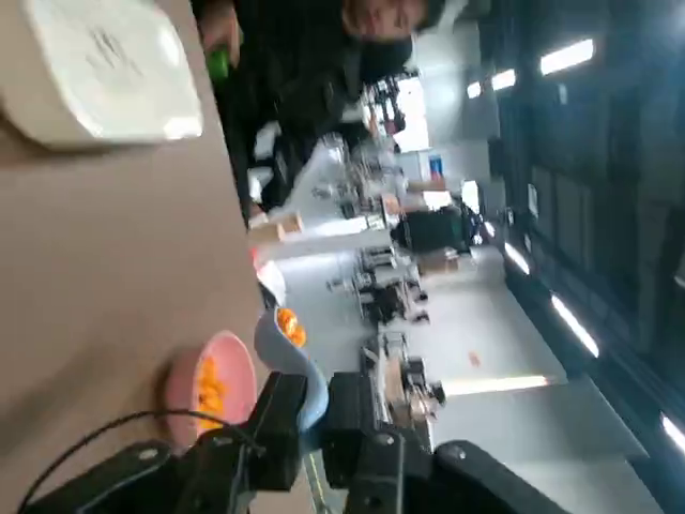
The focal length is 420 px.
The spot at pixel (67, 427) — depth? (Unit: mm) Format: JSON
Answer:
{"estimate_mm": 310}
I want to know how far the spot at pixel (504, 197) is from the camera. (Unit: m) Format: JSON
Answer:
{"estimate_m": 6.572}
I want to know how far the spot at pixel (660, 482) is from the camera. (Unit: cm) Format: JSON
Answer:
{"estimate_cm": 409.1}
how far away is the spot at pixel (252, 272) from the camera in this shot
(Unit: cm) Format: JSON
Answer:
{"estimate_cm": 71.2}
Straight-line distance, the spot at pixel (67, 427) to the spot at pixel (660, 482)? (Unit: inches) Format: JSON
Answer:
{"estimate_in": 214.7}
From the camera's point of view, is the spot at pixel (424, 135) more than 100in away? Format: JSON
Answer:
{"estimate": true}
